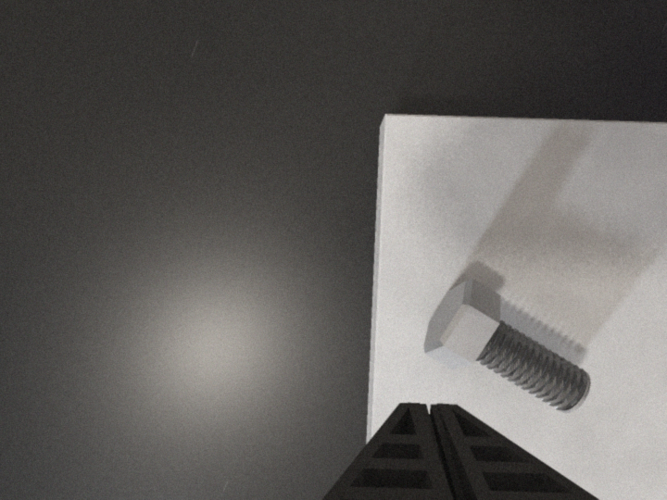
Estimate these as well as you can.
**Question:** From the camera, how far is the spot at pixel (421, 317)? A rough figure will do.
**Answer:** Approximately 226 millimetres.

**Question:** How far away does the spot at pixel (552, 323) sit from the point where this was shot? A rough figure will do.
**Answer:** Roughly 224 millimetres from the viewpoint.

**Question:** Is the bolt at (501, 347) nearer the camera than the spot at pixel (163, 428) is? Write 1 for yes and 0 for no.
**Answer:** 1

